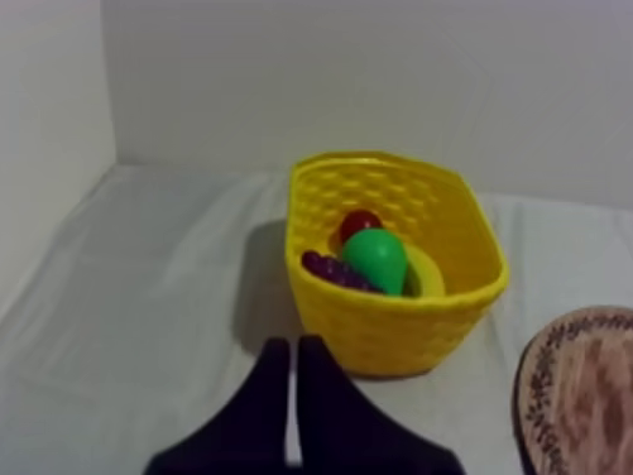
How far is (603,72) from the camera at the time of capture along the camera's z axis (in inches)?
23.85

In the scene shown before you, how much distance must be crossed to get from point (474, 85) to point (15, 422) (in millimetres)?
690

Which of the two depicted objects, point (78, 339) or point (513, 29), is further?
point (513, 29)

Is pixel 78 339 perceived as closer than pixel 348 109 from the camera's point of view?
Yes

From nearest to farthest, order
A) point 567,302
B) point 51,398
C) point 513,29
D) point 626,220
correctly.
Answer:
point 51,398 → point 567,302 → point 513,29 → point 626,220

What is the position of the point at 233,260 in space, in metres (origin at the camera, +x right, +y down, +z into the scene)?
(-0.096, 0.027, 0.558)

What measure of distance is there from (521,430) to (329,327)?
0.648 feet

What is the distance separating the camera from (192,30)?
63.6 cm

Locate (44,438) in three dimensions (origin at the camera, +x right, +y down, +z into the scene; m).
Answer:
(-0.233, 0.176, 0.350)

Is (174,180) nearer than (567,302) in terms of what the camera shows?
No

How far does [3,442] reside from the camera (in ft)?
1.11

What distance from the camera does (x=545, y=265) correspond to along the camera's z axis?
23.02 inches

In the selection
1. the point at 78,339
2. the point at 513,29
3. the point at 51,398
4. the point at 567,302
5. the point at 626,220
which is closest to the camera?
the point at 51,398

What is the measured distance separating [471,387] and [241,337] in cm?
22.7

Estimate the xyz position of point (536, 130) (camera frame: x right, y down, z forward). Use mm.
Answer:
(331, -159, 668)

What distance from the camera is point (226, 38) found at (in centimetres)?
63.9

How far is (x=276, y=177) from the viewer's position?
71.4 cm

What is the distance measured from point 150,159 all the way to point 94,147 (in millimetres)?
102

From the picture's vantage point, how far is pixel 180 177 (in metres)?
0.72

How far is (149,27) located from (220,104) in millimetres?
160

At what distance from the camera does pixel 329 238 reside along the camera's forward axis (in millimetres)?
569

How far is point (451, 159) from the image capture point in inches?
27.82

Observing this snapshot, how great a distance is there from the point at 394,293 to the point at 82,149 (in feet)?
1.55
